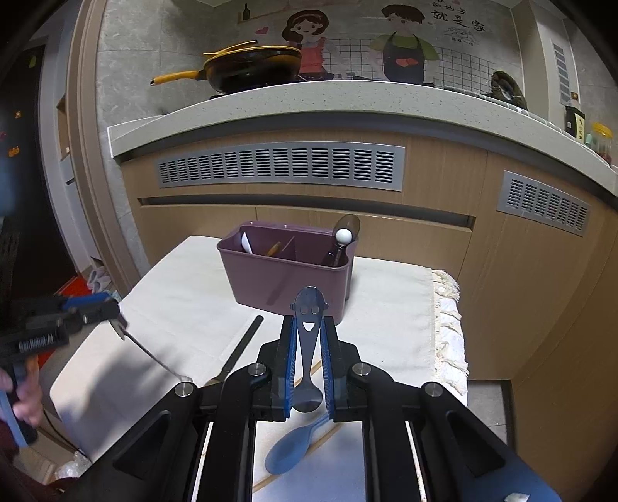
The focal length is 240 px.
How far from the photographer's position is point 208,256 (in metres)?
0.50

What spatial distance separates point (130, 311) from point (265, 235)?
0.997 feet

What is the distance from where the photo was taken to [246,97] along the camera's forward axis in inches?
13.33

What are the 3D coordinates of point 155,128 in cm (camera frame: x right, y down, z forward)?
(-36.2, -31.8, 41.6)

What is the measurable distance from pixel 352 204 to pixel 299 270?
0.686 feet

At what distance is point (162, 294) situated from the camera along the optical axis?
39.5 centimetres

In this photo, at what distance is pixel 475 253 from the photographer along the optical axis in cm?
38.8

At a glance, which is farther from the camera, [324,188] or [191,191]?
[191,191]

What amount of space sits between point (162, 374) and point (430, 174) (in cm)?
51.8

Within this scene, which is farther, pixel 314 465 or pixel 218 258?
pixel 218 258

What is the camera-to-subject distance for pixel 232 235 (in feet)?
1.17

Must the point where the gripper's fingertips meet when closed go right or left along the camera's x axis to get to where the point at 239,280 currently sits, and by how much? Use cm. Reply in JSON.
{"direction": "left", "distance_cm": 10.2}

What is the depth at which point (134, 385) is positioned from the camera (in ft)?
0.77

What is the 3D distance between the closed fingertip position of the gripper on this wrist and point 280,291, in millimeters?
197

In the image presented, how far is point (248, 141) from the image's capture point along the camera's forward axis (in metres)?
0.41

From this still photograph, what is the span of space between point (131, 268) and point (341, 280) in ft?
2.46

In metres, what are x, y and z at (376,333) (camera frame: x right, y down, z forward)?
(0.096, 0.099, 0.313)

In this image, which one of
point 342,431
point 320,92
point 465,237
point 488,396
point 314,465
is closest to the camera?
point 314,465

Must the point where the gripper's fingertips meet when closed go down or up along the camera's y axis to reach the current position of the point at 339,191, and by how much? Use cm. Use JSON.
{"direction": "up", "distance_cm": 16.5}

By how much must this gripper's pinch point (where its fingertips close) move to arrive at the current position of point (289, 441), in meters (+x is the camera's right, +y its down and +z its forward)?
(-0.018, 0.136, 0.051)

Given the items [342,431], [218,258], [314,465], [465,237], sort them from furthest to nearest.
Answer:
[218,258] → [465,237] → [342,431] → [314,465]

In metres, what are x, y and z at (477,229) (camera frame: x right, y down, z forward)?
(0.322, -0.062, 0.364)

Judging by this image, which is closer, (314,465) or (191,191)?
(314,465)

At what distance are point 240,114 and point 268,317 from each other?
14.16 inches

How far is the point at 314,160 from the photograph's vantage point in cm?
39.9

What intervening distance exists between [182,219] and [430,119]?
0.61 meters

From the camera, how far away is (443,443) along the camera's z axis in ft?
0.14
